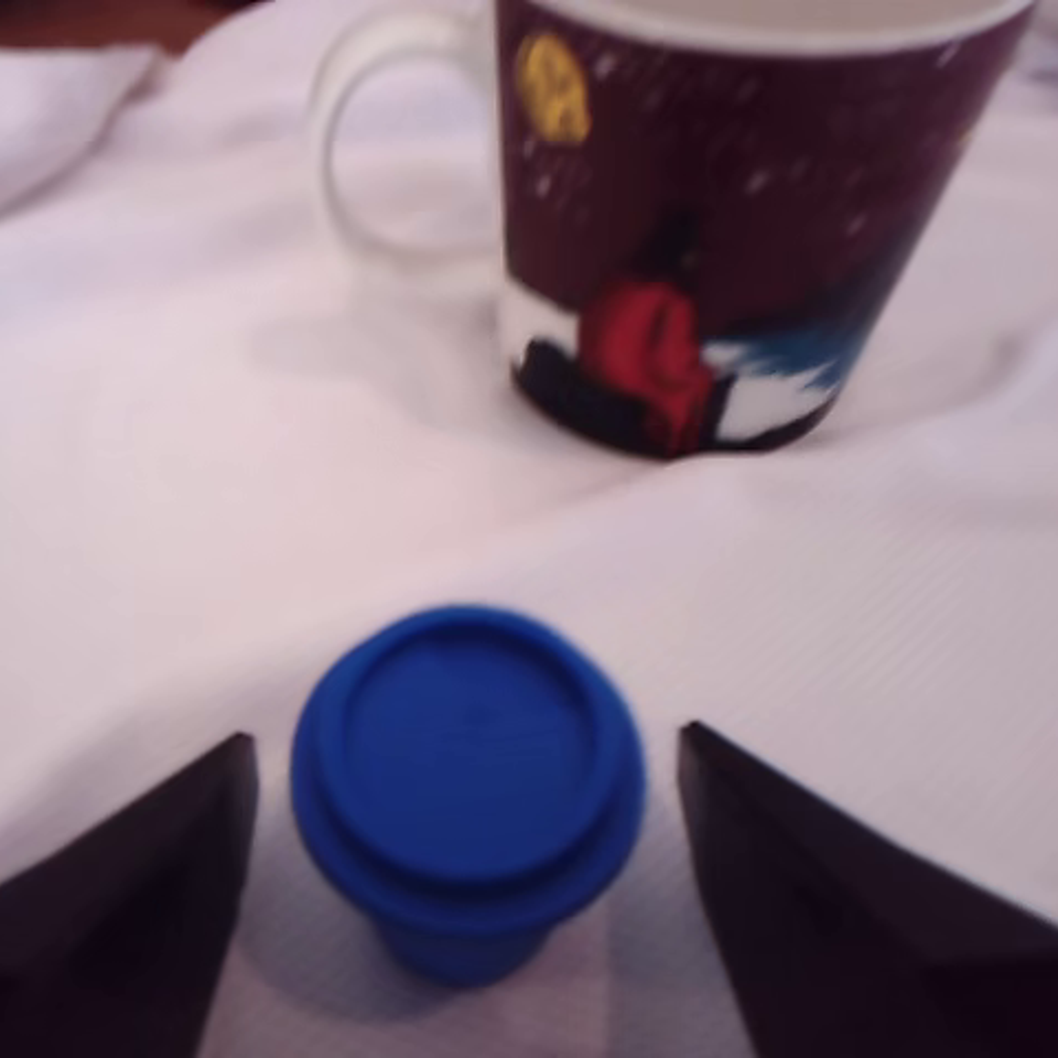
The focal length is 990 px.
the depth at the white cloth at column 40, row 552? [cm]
16.7 cm
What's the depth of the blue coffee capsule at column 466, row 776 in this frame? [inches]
4.0 in
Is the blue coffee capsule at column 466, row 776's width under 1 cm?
no
